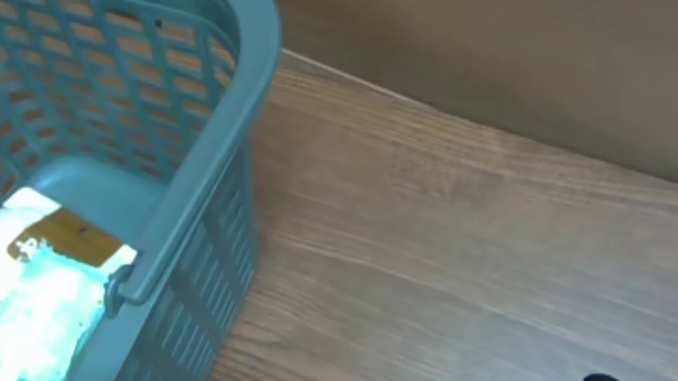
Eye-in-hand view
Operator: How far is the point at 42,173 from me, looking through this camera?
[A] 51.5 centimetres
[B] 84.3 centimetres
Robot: A
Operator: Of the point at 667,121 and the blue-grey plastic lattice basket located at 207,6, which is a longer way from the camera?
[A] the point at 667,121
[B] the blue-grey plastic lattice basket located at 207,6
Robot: A
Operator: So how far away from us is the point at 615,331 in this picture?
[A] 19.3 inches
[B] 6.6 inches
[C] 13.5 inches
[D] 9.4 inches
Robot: A
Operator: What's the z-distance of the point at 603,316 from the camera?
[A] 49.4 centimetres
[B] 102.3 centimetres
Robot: A
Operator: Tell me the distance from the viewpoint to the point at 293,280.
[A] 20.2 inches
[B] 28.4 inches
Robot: A
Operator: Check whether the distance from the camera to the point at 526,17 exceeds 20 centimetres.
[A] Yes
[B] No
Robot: A
